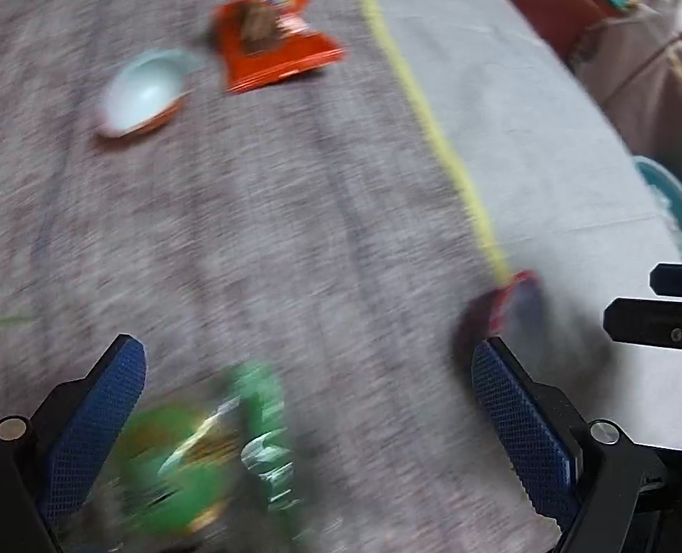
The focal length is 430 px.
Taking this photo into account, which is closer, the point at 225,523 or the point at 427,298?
the point at 225,523

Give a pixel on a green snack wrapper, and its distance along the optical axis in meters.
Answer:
(205,464), 0.123 meters

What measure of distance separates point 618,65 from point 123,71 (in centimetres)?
76.6

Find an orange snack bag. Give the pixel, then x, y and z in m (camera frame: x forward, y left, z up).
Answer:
(272, 39), at (0.249, 0.043, 0.154)

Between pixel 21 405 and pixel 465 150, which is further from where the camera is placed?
pixel 465 150

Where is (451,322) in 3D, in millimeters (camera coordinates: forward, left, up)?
(222, -58, -25)

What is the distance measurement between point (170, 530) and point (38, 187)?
0.185 m

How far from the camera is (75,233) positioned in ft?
0.600

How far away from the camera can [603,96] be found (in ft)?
2.041

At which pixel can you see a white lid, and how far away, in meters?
(146, 95), 0.214 meters

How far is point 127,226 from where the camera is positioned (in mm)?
194

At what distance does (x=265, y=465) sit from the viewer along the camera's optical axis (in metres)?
0.144

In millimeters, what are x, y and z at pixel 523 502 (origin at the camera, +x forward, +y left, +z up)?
(184, -93, -116)

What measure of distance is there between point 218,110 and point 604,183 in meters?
0.329

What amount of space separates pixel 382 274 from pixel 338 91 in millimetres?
145

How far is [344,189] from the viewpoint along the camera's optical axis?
245 mm

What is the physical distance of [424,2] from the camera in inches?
15.54

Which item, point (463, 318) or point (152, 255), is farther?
point (463, 318)

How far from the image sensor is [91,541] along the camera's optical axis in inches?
4.99

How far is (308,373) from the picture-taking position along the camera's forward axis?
18.8 cm
